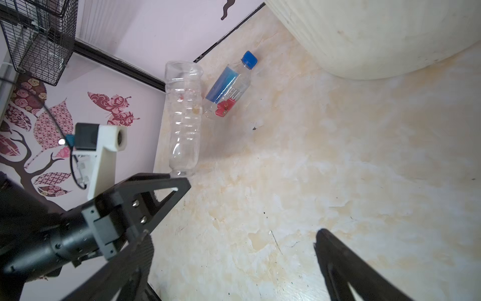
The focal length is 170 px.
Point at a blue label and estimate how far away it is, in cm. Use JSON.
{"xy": [229, 74], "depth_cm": 39.0}
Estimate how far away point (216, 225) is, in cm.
37.6
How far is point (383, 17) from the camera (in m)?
0.134
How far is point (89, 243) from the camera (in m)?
0.200
